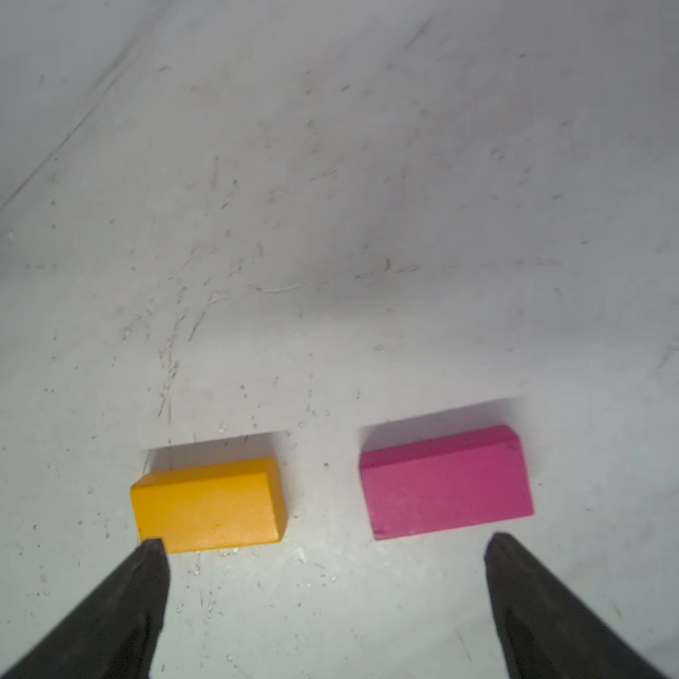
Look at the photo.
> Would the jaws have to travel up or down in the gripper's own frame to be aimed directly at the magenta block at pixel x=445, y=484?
down
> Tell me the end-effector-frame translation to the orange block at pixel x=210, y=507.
left 1.9 in; down 1.6 in; forward 1.9 in
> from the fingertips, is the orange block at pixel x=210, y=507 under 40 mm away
no
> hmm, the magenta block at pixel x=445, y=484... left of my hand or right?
right
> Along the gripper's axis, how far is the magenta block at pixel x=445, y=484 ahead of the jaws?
1.8 in
